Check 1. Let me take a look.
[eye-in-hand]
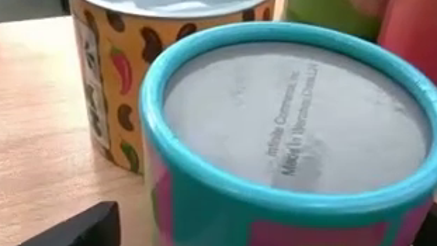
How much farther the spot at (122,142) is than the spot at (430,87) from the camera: 5.1 cm.
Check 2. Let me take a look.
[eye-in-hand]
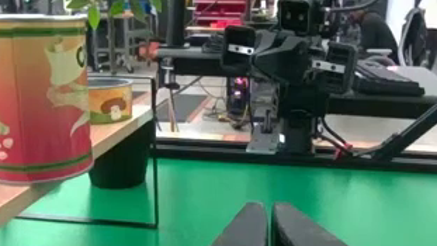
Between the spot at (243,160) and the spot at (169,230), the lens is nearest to the spot at (169,230).
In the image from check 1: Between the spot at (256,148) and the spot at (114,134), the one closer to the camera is the spot at (256,148).
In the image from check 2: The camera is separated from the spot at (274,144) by 80.8 cm.
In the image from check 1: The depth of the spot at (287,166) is 7.8 cm.
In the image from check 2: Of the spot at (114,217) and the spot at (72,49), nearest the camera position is the spot at (72,49).
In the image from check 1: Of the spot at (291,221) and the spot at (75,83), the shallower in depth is the spot at (291,221).
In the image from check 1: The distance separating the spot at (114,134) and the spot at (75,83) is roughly 5.5 cm.
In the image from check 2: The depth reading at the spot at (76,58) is 28.0 cm.
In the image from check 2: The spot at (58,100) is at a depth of 27.3 cm.
